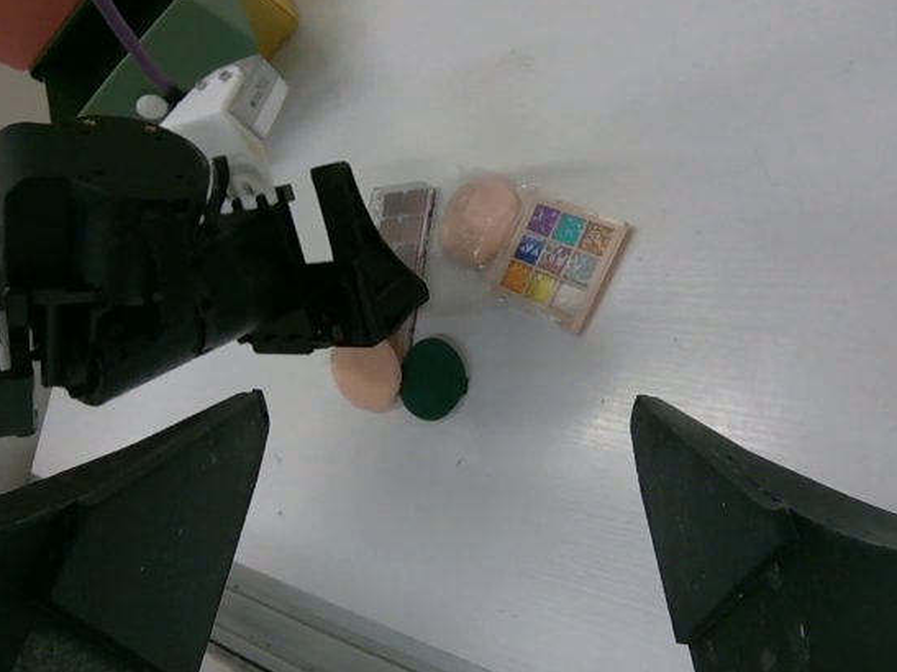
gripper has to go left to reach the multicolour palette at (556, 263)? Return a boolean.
False
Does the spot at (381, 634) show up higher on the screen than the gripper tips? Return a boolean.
False
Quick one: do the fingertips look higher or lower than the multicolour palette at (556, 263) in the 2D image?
Lower
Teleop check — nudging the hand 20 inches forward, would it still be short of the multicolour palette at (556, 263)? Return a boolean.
False
